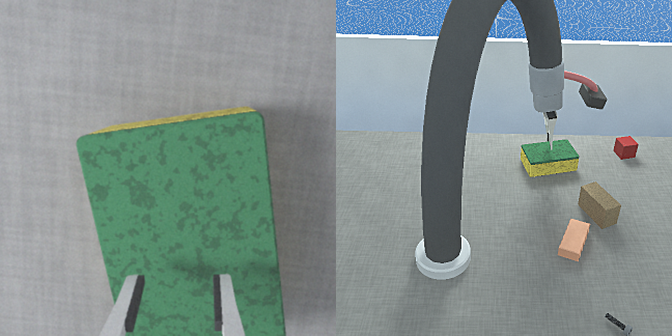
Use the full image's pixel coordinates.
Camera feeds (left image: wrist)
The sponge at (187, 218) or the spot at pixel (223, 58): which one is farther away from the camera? spot at pixel (223, 58)
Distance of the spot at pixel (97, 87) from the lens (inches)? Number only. 6.3
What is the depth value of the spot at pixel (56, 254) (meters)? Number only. 0.183
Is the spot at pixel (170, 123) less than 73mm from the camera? No
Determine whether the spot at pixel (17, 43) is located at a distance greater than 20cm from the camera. No
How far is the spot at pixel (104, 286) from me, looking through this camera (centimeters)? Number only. 18.4
